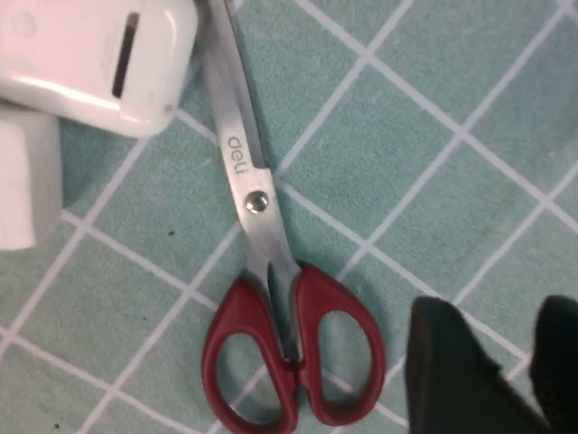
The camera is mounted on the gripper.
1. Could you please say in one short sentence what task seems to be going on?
The gripper seems to be approaching the items on the green surface, perhaps to pick one up.
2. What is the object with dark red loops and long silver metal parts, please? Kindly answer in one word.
Scissors
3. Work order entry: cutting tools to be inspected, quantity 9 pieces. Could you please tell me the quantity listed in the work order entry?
9 pieces
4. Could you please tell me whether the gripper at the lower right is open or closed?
Slightly open
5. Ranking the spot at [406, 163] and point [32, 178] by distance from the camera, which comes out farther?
The spot at [406, 163]
